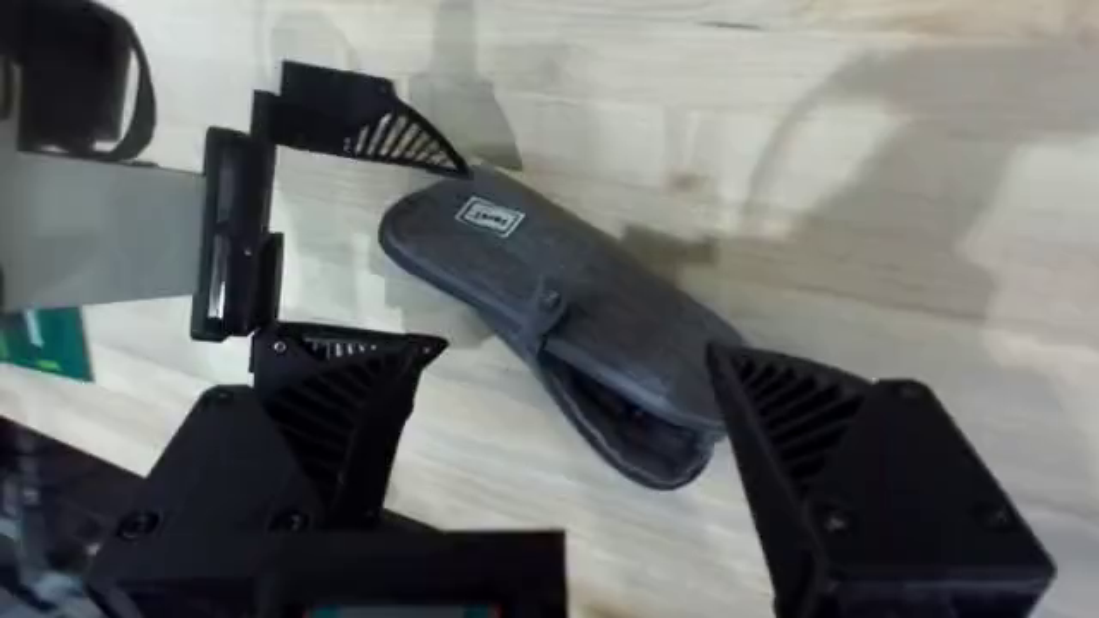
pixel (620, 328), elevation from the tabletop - 73 mm.
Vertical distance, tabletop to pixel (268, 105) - 139 mm.
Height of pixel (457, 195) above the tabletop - 45 mm.
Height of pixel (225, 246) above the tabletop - 159 mm.
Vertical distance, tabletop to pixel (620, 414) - 78 mm.
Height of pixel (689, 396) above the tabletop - 84 mm.
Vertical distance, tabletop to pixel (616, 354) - 87 mm.
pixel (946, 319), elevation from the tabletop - 0 mm.
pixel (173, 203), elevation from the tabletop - 178 mm.
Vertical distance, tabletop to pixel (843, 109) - 0 mm.
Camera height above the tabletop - 365 mm.
